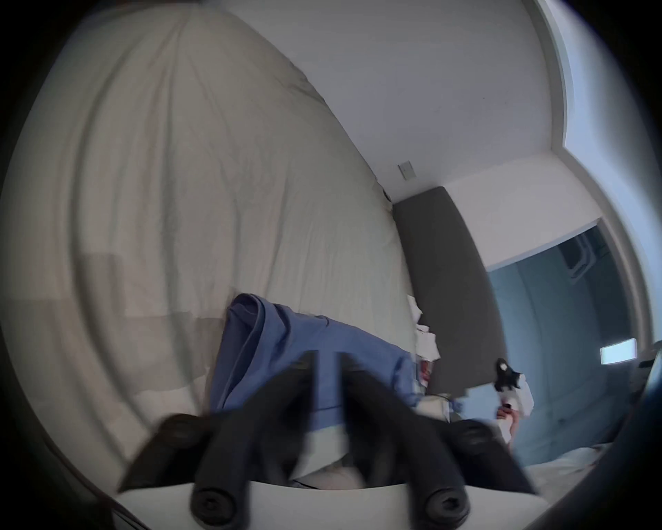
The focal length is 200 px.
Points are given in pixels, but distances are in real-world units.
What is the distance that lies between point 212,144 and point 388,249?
83.0 centimetres

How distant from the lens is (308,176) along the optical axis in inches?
16.45

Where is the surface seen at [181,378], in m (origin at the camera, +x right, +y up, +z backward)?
(-0.121, -0.090, -0.111)

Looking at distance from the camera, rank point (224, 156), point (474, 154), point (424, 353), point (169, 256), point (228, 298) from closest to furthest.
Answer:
point (169, 256), point (228, 298), point (224, 156), point (424, 353), point (474, 154)

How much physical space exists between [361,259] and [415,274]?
0.828 m

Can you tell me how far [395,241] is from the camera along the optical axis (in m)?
1.143

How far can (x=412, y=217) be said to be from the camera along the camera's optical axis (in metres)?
1.422

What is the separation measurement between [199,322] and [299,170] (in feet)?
1.186

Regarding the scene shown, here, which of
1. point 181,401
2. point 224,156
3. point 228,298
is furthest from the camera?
point 224,156

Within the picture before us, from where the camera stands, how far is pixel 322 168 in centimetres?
50.9

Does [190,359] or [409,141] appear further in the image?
[409,141]

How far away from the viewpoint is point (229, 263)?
0.632ft

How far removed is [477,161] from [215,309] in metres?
1.896

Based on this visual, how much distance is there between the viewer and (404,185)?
1474 millimetres

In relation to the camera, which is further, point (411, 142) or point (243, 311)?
point (411, 142)

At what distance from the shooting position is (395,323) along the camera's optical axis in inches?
25.96

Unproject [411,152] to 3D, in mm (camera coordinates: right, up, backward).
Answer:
(590, 832, -1210)

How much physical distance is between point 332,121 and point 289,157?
75.3 centimetres

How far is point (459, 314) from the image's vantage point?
943 mm

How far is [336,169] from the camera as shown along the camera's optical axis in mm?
614

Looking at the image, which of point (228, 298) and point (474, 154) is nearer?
point (228, 298)

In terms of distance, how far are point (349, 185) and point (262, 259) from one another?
562 millimetres

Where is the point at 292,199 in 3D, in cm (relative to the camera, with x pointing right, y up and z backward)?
(-7.0, 11.8, -33.5)
